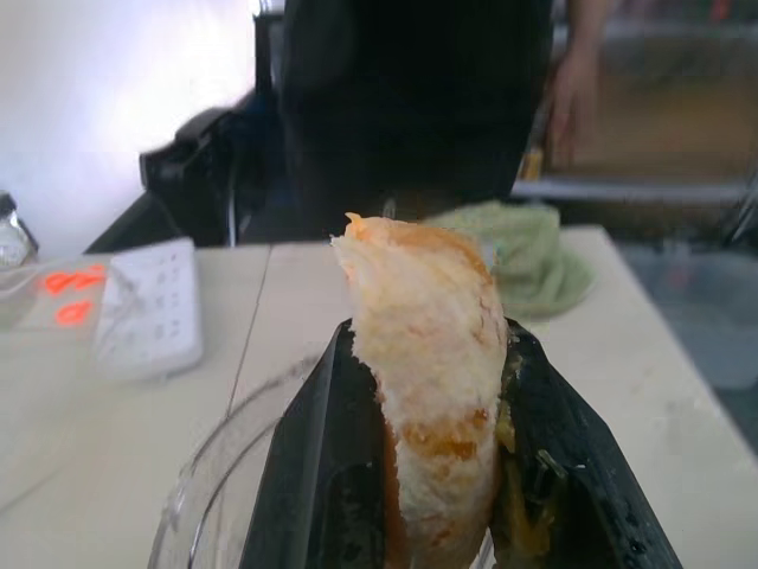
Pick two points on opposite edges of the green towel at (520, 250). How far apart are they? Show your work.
Real size: about 13.8 cm
Endpoints: (480, 205), (571, 307)
Apparent size = sqrt((571 - 480)^2 + (307 - 205)^2) = 137 px
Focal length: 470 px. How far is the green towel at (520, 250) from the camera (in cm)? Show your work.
Depth = focal length * real size / apparent size = 470 * 13.8 / 137 = 47.3 cm
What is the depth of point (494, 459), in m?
0.06
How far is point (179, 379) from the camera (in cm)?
39.7
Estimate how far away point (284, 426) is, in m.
0.07
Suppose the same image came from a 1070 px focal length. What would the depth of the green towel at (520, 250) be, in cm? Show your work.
Depth = focal length * real size / apparent size = 1070 * 13.8 / 137 = 107.8 cm
